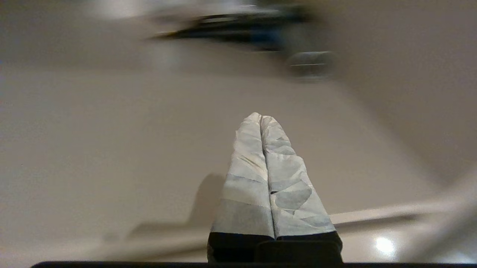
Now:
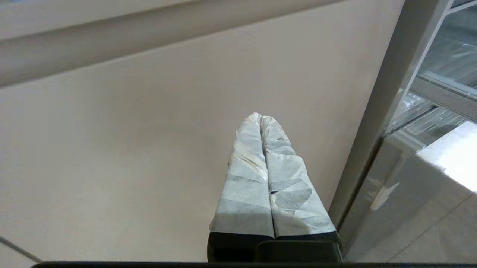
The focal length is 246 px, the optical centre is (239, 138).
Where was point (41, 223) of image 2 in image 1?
out of view
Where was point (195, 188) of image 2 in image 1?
out of view
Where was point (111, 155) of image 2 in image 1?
out of view
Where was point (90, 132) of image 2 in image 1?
out of view
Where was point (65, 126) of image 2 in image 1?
out of view
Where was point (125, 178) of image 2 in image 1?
out of view
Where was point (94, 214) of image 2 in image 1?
out of view
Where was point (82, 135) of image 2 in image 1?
out of view
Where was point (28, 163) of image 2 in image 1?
out of view
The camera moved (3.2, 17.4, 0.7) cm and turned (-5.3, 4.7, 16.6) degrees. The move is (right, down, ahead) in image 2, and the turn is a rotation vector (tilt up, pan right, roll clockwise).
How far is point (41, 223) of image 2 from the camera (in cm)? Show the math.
In image 1: out of view, so can't triangulate
Depth ~ 26.3 cm
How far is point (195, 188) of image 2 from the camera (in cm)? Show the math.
In image 1: out of view, so can't triangulate
Depth ~ 36.6 cm
